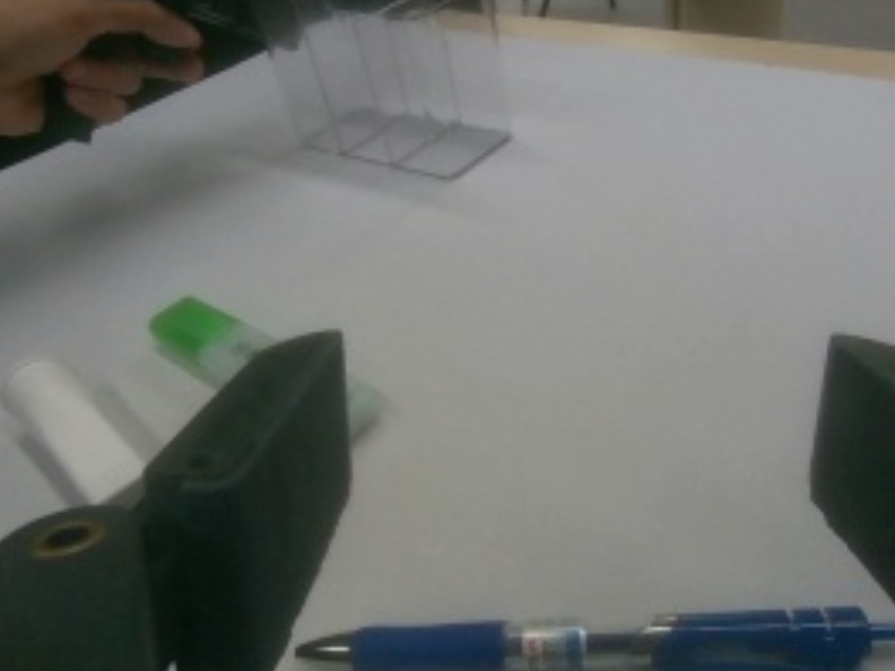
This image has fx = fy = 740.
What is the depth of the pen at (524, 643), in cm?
17.9
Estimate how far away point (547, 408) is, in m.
0.254
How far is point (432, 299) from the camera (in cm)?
31.2
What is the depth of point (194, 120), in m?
0.517
